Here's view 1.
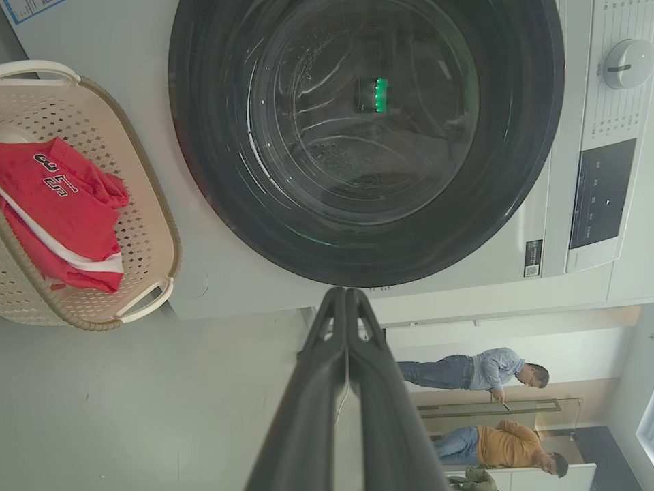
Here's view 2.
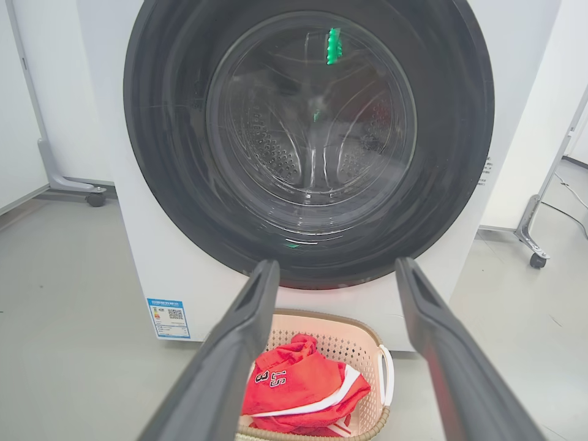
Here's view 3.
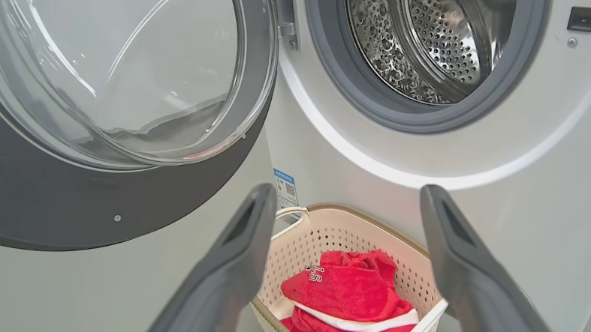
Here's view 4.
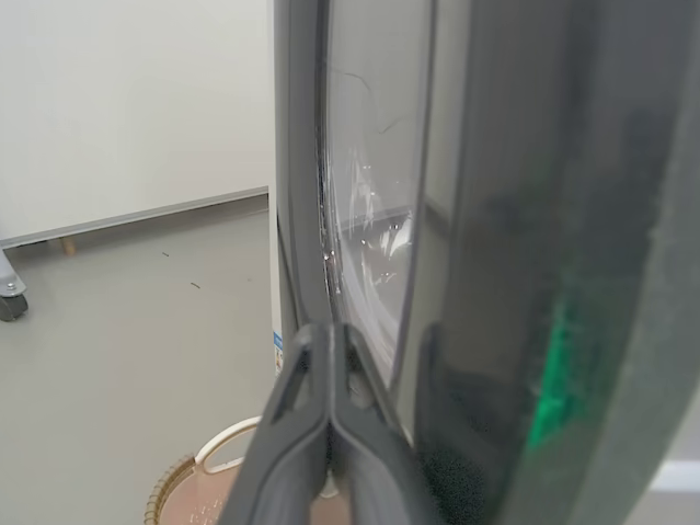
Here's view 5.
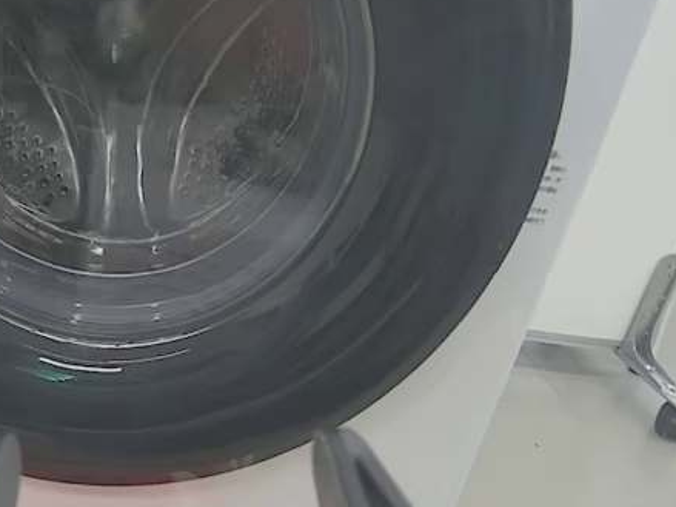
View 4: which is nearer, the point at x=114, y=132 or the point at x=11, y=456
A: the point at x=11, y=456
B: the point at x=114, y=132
A: the point at x=11, y=456

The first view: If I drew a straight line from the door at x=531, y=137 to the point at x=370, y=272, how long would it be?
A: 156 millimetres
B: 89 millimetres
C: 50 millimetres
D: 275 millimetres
D: 275 millimetres

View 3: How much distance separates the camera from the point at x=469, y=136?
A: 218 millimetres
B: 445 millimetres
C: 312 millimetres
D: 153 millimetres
B: 445 millimetres

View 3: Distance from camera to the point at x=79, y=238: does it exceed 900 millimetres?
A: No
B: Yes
A: No

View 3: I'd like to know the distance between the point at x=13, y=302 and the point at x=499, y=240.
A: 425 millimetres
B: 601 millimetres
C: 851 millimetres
C: 851 millimetres

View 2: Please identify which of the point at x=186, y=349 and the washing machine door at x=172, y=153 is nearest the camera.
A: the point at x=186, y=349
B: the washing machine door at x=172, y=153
B: the washing machine door at x=172, y=153

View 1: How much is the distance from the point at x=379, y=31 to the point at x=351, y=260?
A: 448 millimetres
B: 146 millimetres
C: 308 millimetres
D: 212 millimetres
C: 308 millimetres

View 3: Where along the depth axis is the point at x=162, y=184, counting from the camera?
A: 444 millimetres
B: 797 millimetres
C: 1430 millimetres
A: 444 millimetres

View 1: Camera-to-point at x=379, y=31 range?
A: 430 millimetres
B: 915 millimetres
A: 430 millimetres

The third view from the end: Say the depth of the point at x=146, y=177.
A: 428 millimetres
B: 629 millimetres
A: 428 millimetres

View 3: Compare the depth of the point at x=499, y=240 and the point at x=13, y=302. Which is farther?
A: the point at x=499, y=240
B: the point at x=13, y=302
B: the point at x=13, y=302

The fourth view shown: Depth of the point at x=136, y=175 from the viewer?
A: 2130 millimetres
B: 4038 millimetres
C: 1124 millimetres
C: 1124 millimetres

